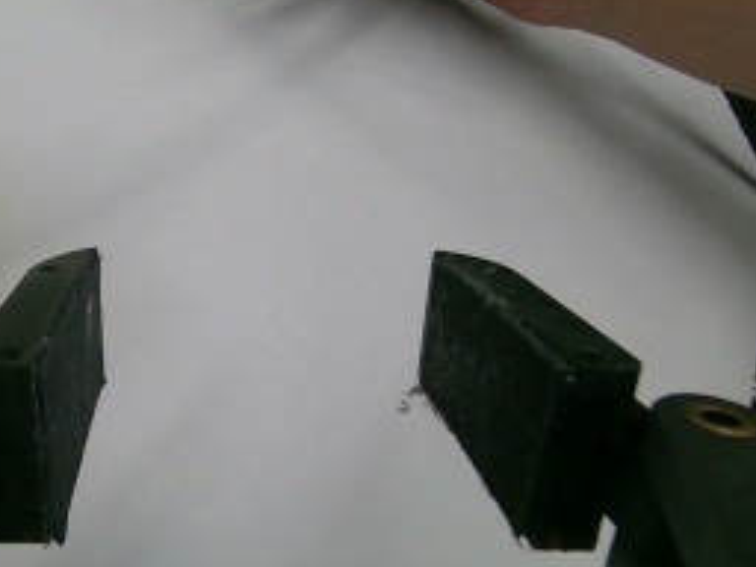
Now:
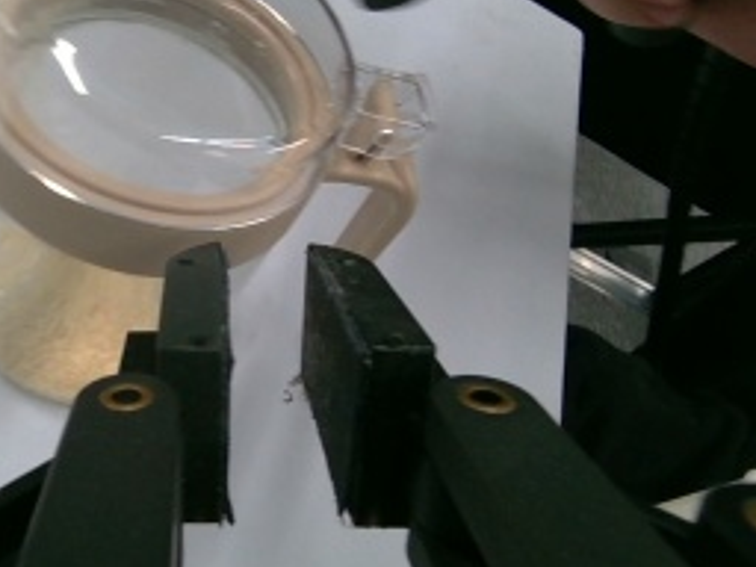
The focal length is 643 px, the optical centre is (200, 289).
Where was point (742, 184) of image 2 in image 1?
out of view
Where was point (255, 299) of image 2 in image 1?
hidden
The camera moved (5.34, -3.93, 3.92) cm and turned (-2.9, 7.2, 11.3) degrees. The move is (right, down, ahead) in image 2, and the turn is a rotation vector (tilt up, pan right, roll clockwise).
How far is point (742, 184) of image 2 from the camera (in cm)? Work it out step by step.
Same point in image 1: out of view, so can't triangulate
Depth by eye ≈ 121.3 cm
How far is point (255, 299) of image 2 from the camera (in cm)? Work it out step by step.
Same point in image 1: hidden, so can't triangulate
Depth by eye ≈ 22.6 cm
